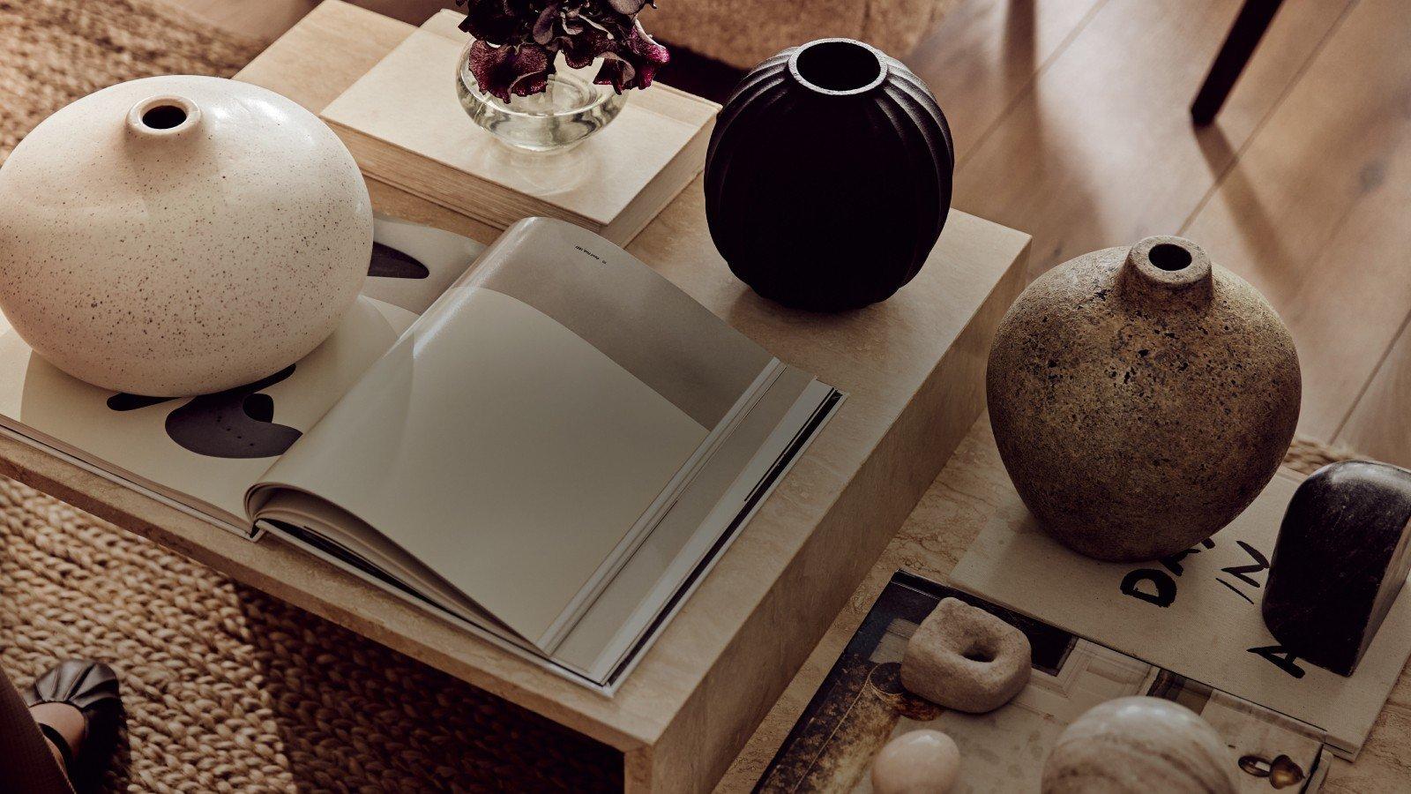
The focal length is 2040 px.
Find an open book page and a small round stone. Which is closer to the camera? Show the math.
Open book page: at (533, 423), depth ≈ 110.9 cm
Small round stone: at (1139, 752), depth ≈ 94.7 cm
Comparison: 94.7 < 110.9
Answer: small round stone
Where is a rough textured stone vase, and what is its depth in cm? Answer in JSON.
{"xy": [1142, 399], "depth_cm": 109.4}
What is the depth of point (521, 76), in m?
1.271
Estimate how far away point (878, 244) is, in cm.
118.5
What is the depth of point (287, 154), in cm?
110.8
